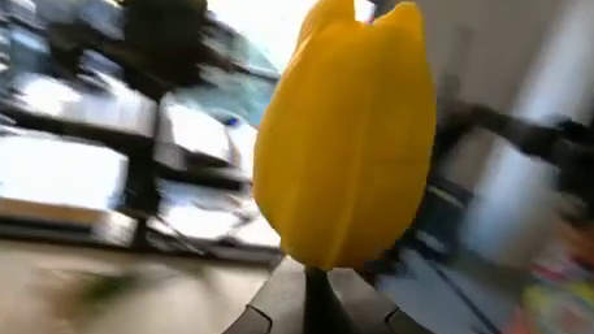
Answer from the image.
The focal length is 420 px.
What's the extra depth of pixel x=473, y=328 beyond pixel x=387, y=237?
241.7 centimeters
What's the extra depth of pixel x=508, y=77 beyond the yellow tulip @ x=348, y=141?
364.7 centimeters
What's the extra depth of pixel x=135, y=24 beyond pixel x=286, y=238?
30.5 centimeters
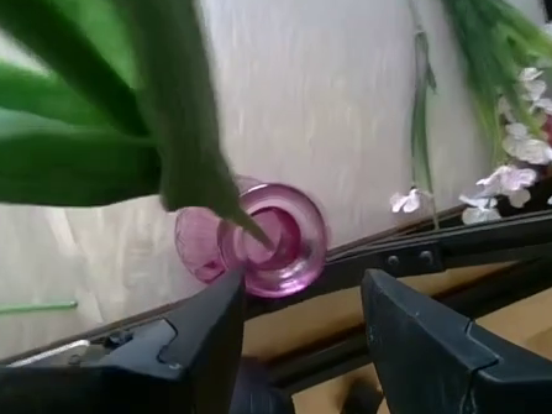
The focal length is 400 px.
What's the extra depth of the pale desk @ x=305, y=89 beyond pixel x=177, y=340?
22.6 centimeters
What's the extra depth of pixel x=351, y=298 beyond pixel x=510, y=350?
21.9 centimeters
